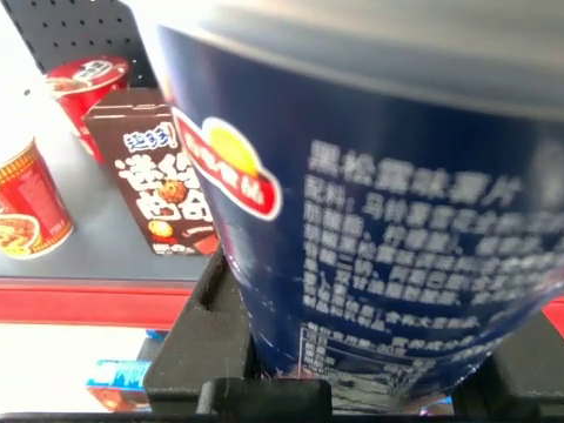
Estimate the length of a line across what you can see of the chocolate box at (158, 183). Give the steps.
Real size ≈ 15.1 cm
Opposite edges: (116, 91), (190, 254)
Apparent size = √((190 − 116)² + (254 − 91)²) = 179 px
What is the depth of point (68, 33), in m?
0.481
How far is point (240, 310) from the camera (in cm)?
8.7
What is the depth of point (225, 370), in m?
0.075
